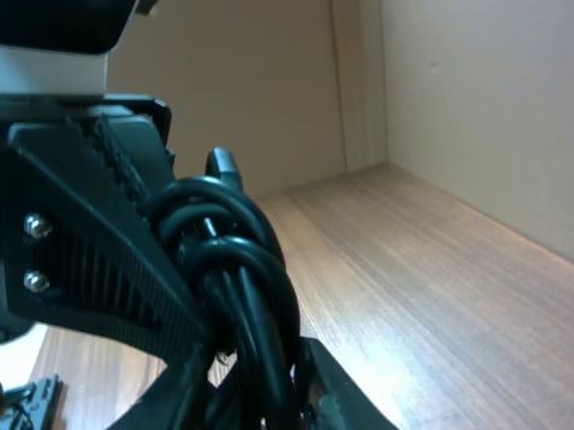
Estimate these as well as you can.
Tell me how far into the scene the spot at pixel (462, 131) sits, measured from the camera. Give it in metres.
Answer: 0.710 m
I need to know which is nearer the camera, the spot at pixel (141, 313) or the spot at pixel (432, 395).
Answer: the spot at pixel (141, 313)
Of the spot at pixel (401, 139) and the spot at pixel (202, 74), is the latter farther from the camera? Write 1 for yes and 0 for no.
Answer: 0
Is the spot at pixel (200, 77) or the spot at pixel (81, 215) the nearer one?
Answer: the spot at pixel (81, 215)
Calculate the distance from the spot at pixel (462, 131) to the spot at pixel (141, 313). Give it in metres.
Answer: 0.720 m
dist the spot at pixel (200, 77) to the spot at pixel (401, 139), in metres?
Answer: 0.466 m
Between the spot at pixel (432, 395) and the spot at pixel (202, 74), what's the distance, in metres?
Answer: 0.684 m
